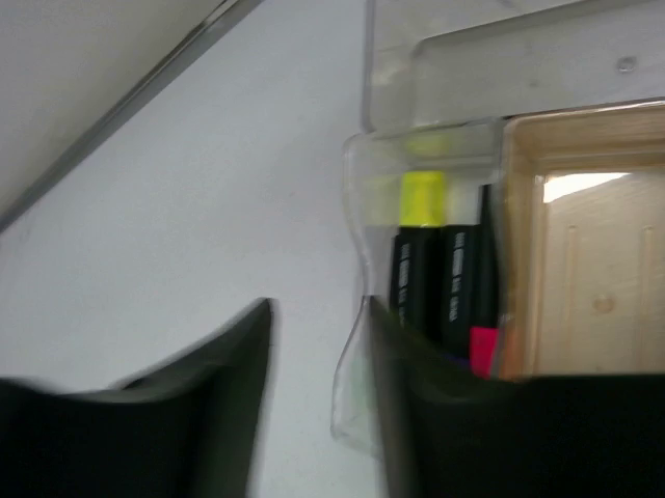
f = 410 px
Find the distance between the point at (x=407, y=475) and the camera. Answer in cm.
It's roughly 6.7cm from the lens.

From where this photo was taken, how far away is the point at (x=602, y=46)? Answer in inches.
7.9in or so.

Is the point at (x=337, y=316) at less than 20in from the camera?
Yep.

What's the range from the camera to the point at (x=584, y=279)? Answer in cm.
It's 20.6cm away.

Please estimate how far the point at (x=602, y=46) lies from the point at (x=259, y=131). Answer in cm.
~23.3cm

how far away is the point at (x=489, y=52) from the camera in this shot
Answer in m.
The depth is 0.230m.

